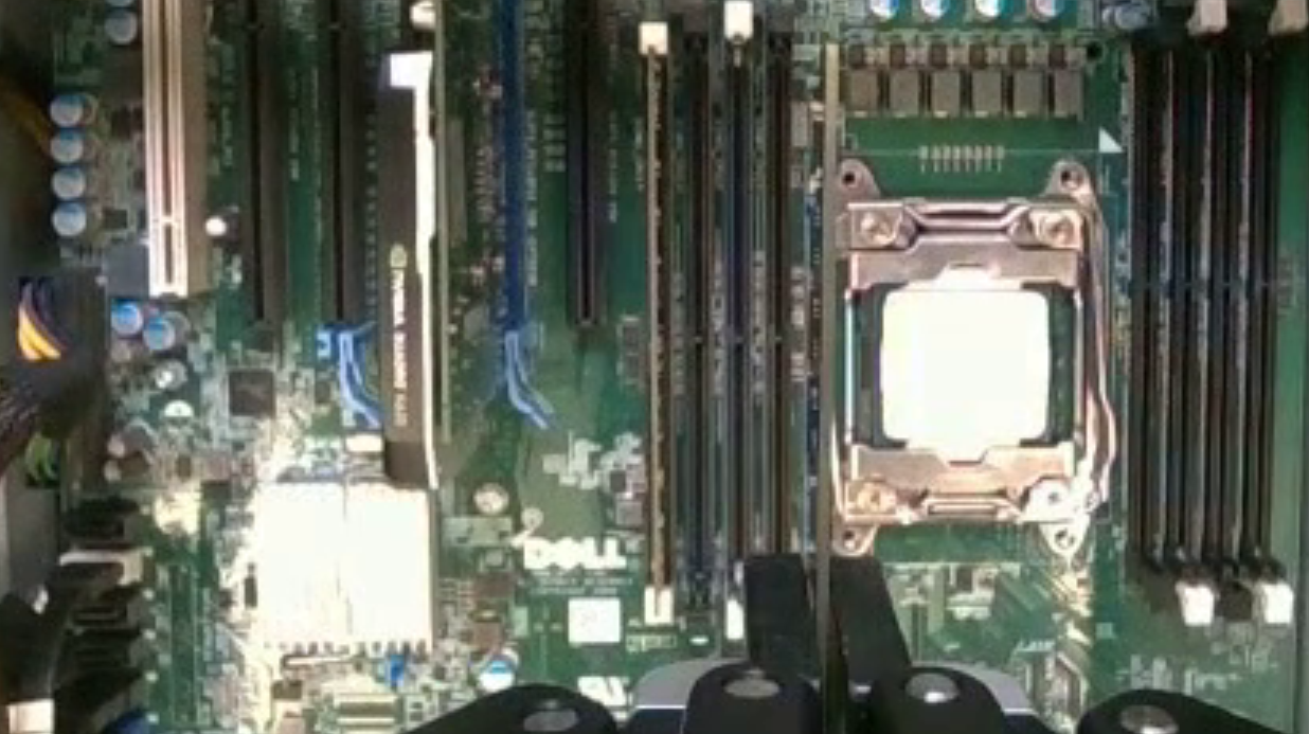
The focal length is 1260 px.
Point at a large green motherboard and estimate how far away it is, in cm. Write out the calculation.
Location: (710, 30)
Edge pixels: (112, 309), (1303, 271)
Size in the image = sqrt((1303 - 112)^2 + (309 - 271)^2) = 1192 px
Actual size: about 30.4 cm
Distance from the camera = focal length * actual size / size in the image = 1260 * 30.4 / 1192 = 32.1 cm
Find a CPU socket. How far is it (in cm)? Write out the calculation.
Location: (980, 417)
Edge pixels: (970, 200), (974, 517)
Size in the image = sqrt((974 - 970)^2 + (517 - 200)^2) = 317 px
Actual size: about 8.2 cm
Distance from the camera = focal length * actual size / size in the image = 1260 * 8.2 / 317 = 32.6 cm
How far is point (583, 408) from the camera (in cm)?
32.3
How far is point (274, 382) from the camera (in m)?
0.322
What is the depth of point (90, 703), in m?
0.305
